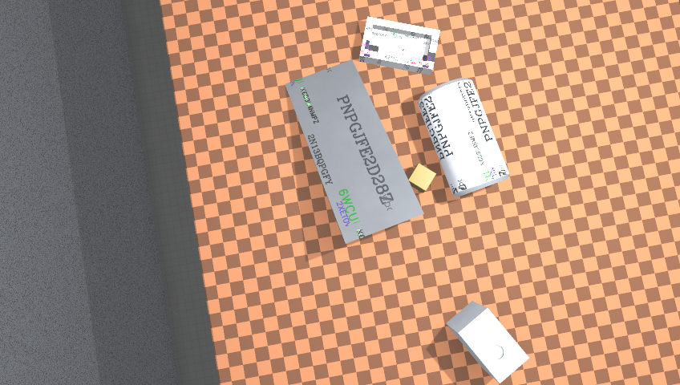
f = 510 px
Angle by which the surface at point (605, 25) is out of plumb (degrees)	90
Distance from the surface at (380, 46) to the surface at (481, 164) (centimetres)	19
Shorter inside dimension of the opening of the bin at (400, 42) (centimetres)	3
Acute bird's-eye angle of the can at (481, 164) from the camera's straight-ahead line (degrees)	20
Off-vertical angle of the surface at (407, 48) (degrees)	90
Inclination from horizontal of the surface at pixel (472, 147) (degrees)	5
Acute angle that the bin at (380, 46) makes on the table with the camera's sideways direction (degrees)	11
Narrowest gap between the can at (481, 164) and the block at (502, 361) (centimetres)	12
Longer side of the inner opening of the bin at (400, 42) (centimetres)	7
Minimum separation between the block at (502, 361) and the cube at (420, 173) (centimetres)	14
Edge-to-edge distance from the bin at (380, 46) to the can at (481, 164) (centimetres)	3
